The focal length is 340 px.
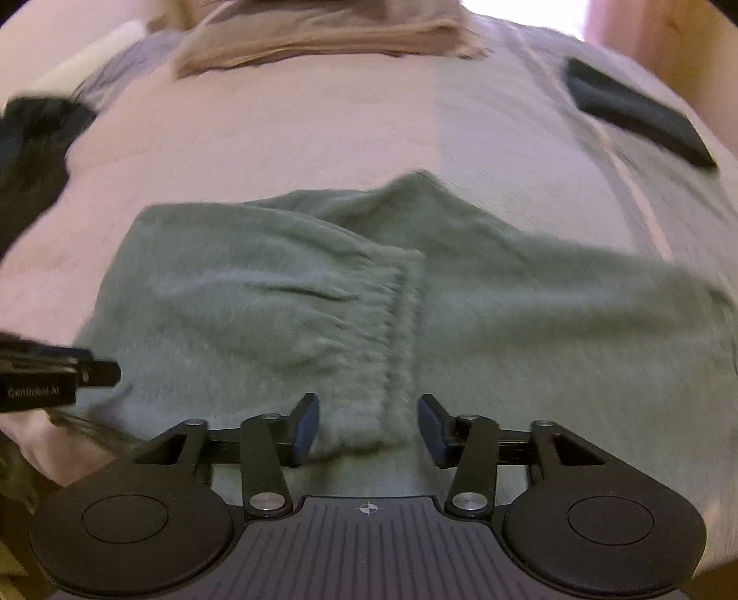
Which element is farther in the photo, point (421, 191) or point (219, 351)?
point (421, 191)

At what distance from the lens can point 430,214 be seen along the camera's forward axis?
0.790 feet

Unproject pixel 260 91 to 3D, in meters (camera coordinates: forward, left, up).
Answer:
(0.457, 0.167, 0.357)

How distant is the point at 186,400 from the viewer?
0.195m

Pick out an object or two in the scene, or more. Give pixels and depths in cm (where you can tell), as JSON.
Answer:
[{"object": "elastic band", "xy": [396, 333]}, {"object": "beige folded fabric", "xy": [322, 36], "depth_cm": 50.1}, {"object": "black case", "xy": [641, 115]}]

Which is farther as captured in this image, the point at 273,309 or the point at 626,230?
the point at 626,230

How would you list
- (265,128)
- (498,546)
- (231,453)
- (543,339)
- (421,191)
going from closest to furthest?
(498,546)
(231,453)
(543,339)
(421,191)
(265,128)

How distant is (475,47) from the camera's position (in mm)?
490

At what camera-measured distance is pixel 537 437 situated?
0.256ft

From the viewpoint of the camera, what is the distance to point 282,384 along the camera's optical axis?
0.195 metres

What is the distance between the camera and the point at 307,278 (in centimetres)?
22.1

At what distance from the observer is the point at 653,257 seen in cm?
24.1

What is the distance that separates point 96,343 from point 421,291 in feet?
0.833

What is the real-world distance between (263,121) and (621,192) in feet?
1.478

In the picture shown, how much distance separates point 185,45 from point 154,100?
0.156 metres

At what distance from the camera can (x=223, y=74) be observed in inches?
21.20

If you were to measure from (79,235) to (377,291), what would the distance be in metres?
0.382

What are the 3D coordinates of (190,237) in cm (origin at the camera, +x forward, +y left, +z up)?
(25.1, 14.0, 6.1)
